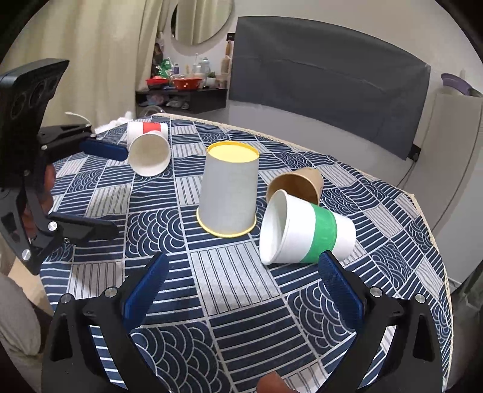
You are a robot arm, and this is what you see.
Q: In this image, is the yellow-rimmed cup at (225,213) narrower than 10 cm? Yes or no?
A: yes
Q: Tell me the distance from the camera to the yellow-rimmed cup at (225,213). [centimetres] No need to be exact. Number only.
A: 19
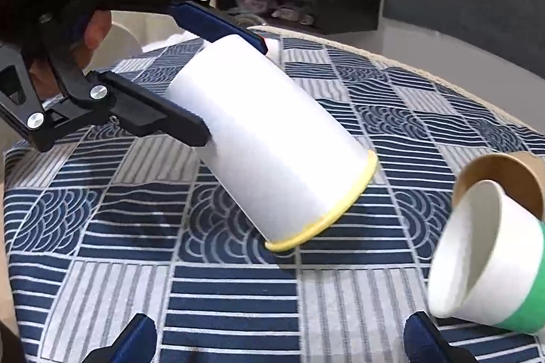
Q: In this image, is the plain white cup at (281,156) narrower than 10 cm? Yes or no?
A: yes
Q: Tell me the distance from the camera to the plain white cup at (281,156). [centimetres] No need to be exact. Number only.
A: 12
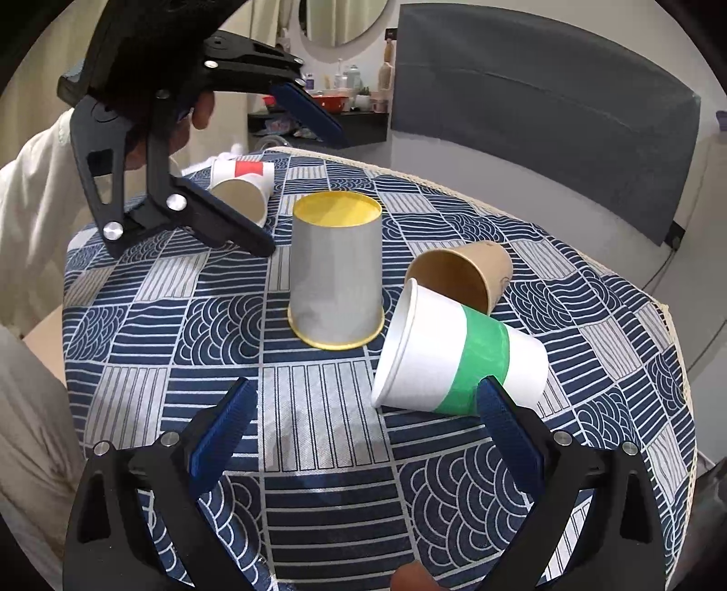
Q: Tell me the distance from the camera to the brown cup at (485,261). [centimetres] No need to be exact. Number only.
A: 18
